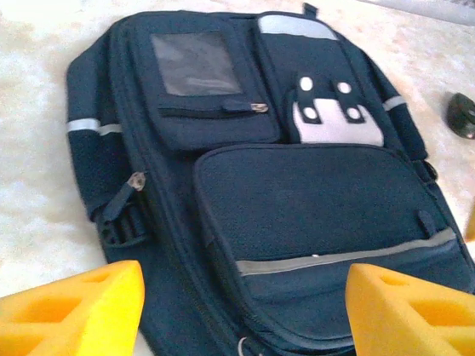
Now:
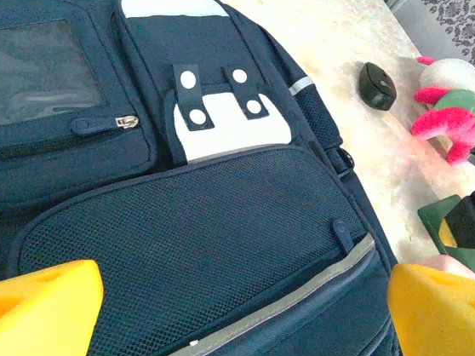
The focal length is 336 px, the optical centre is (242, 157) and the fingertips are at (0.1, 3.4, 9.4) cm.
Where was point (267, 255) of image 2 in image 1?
[364, 220]
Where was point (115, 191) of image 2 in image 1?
[254, 149]
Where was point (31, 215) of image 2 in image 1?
[201, 152]
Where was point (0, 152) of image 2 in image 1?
[179, 112]
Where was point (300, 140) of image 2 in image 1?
[390, 147]
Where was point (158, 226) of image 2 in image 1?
[284, 179]
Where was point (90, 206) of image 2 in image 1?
[239, 154]
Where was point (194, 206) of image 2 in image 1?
[308, 173]
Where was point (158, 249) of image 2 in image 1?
[285, 194]
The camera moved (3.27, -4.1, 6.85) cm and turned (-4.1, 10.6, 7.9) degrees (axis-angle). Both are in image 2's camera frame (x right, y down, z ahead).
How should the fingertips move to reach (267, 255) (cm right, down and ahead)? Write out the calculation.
Match in image 1: (364, 220)
Lens distortion: small
Corrected for the turn = (364, 220) rotated by (4.1, -10.6, -7.9) degrees = (302, 181)
Parallax in y = 181 - 255 = -74 px
Pixels from centre = 181 - 157 = 24 px
Depth = (focal length × move down - pixels from centre × move ahead) / parallax = (336 × (-4.1) - 24 × 6.85) / (-74) = (-1377.6 - 164.4) / (-74) = -1542 / (-74) = 20.8 cm
Right of the camera = (x - centre x) × depth / focal length = (267 - 242) × 20.8 / 336 = 1.5 cm
Down from the camera = (y - centre y) × depth / focal length = (255 - 157) × 20.8 / 336 = 6.1 cm
From the fingertips = (right, down, depth) - fingertips = (1.5, 6.1, 20.8) - (0.1, 3.4, 9.4) = (1.4, 2.7, 11.4) cm
Between the fingers? no
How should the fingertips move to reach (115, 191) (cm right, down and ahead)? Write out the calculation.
Match in image 1: (254, 149)
Lens distortion: small
Corrected for the turn = (254, 149) rotated by (4.1, -10.6, -7.9) degrees = (189, 127)
Parallax in x = 189 - 115 = 74 px
Pixels from centre = 189 - 242 = -53 px
Depth = (focal length × move right - pixels from centre × move ahead) / parallax = (336 × 3.27 - (-53) × 6.85) / 74 = (1098.72 - (-363.05)) / 74 = 1461.77 / 74 = 19.8 cm
Right of the camera = (x - centre x) × depth / focal length = (115 - 242) × 19.8 / 336 = -7.5 cm
Down from the camera = (y - centre y) × depth / focal length = (191 - 157) × 19.8 / 336 = 2.0 cm
From the fingertips = (right, down, depth) - fingertips = (-7.5, 2.0, 19.8) - (0.1, 3.4, 9.4) = (-7.6, -1.4, 10.4) cm
Between the fingers? no
